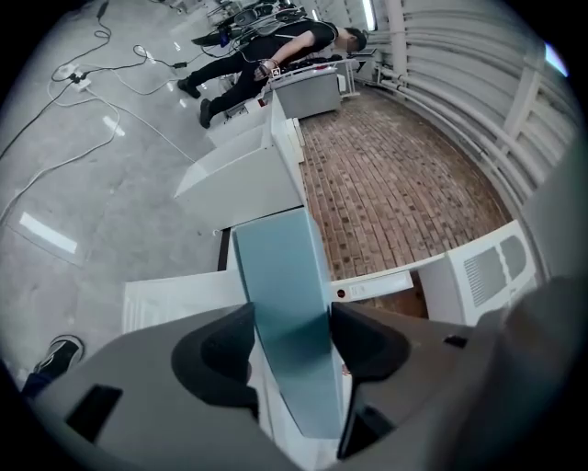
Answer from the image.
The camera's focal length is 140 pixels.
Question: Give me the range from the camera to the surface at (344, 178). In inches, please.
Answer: 40.3

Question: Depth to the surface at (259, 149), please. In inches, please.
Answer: 21.4

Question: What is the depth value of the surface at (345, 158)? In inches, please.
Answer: 43.8

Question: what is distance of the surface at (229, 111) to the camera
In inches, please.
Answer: 44.7

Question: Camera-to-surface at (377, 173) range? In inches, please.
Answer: 37.4

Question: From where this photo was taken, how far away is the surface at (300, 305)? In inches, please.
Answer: 3.4

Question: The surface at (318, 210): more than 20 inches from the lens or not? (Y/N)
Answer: Y.

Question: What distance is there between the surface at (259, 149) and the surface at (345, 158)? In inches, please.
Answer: 35.4

